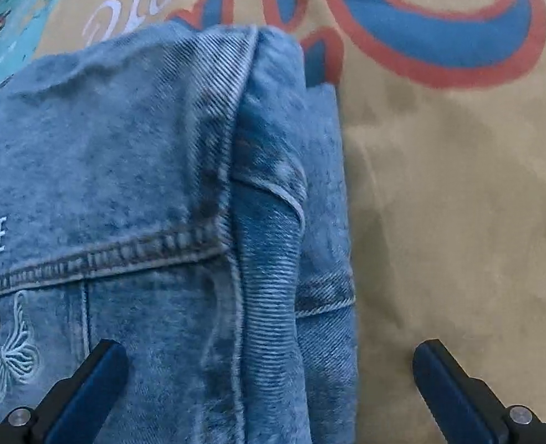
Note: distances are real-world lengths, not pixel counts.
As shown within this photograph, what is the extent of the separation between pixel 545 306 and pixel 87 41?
1.383ft

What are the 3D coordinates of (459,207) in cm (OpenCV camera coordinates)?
(7.0, -0.6, 11.6)

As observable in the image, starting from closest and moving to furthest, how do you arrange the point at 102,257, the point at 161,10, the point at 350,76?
the point at 102,257, the point at 350,76, the point at 161,10

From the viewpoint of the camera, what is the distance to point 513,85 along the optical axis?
0.12 meters

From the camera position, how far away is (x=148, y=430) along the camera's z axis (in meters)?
0.10

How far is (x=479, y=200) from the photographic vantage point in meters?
0.11

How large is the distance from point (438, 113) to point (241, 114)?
8.5 cm

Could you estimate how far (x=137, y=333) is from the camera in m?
0.11

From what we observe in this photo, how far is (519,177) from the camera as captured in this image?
0.11 metres

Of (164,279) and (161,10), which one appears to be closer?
(164,279)

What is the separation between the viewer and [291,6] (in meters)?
0.17

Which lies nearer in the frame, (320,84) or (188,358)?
(188,358)

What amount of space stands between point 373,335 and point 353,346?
0.034ft

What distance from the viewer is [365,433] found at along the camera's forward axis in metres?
0.11

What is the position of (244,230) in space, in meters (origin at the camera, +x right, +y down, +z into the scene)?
(-0.008, 0.002, 0.097)

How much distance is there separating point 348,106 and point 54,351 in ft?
0.58

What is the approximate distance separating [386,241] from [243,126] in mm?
68

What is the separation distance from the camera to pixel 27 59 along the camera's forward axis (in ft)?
1.28

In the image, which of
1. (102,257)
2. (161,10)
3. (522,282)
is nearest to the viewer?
(522,282)

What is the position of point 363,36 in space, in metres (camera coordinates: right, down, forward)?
(0.045, -0.093, 0.149)

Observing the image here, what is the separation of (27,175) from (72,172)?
4.6cm

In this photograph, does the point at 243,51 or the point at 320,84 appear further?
the point at 320,84

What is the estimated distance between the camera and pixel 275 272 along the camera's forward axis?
97 millimetres
